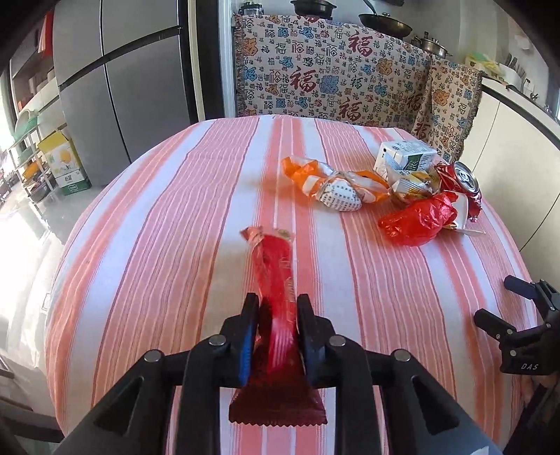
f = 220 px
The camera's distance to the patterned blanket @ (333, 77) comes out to 0.721 m.
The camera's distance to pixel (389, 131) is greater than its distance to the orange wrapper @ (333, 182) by 0.183 m.
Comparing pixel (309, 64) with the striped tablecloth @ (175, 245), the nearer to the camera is the striped tablecloth @ (175, 245).
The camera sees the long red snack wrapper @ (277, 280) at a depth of 0.112 m.
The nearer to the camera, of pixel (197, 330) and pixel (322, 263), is pixel (197, 330).
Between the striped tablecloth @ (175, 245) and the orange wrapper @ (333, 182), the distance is 0.155 m.
